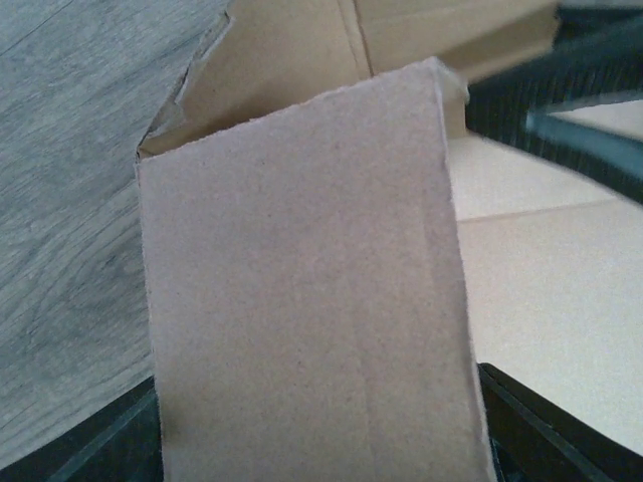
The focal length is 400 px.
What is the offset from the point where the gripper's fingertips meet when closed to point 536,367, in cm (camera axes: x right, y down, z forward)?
(12.7, 4.0, 14.2)

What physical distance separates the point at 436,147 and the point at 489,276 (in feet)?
0.660

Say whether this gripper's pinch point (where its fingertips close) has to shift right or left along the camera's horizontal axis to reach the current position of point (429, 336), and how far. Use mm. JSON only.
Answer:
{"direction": "right", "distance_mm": 17}

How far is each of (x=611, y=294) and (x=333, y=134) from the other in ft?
0.793

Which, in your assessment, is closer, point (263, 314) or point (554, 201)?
point (263, 314)

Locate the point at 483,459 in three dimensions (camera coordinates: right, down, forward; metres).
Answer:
(0.026, 0.035, 0.064)

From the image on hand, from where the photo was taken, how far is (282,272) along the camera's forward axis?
0.071m

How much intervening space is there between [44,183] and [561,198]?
34.5 centimetres

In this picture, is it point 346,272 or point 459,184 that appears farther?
point 459,184

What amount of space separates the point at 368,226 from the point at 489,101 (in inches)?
2.23

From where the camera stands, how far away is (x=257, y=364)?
7.1 centimetres

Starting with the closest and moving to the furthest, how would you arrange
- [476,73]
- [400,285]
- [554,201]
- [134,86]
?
[400,285] → [476,73] → [554,201] → [134,86]

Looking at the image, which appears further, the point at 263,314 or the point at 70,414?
the point at 70,414

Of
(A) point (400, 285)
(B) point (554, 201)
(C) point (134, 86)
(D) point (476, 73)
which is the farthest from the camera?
(C) point (134, 86)

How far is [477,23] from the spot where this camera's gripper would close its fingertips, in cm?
11.4

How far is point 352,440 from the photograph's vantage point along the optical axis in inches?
2.67

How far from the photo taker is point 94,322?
26.3 cm

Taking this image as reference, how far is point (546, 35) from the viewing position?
128 mm

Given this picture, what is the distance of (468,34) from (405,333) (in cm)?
10.1

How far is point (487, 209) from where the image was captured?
246 millimetres

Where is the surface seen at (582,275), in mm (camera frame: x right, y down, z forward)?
(156, 19, 236)

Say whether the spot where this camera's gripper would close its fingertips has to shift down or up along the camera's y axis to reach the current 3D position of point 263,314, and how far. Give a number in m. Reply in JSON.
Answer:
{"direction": "up", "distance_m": 0.022}

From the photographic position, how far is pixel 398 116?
0.068 meters

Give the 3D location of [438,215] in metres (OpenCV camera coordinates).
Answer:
(0.019, -0.005, 0.066)

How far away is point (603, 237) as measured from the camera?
238 millimetres

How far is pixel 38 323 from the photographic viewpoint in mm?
265

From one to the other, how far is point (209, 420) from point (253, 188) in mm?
44
